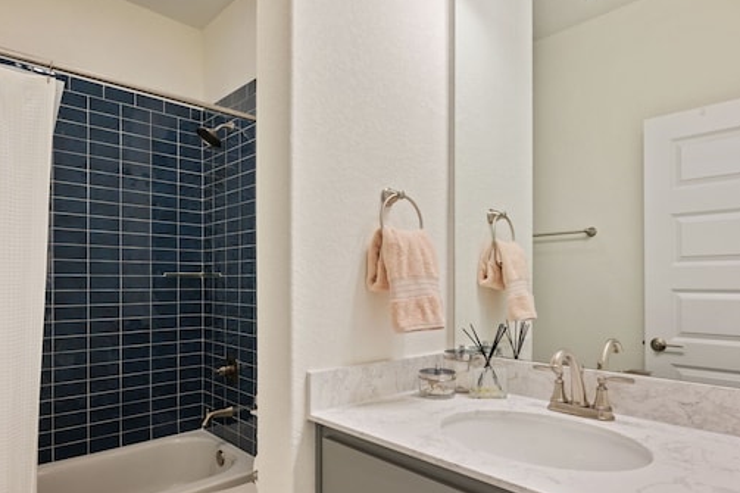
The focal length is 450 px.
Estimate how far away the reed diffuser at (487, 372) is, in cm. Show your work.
Edges: (499, 323), (499, 398)
Physical span ≈ 21.3 cm
Span in the image = 398 − 323 = 75 px
Depth = focal length × physical span / span in the image = 450 × 21.3 / 75 = 127.8 cm
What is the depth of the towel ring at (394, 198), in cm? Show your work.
Edges: (378, 219), (423, 219)
Physical span ≈ 12.4 cm
Span in the image = 423 − 378 = 45 px
Depth = focal length × physical span / span in the image = 450 × 12.4 / 45 = 124.0 cm
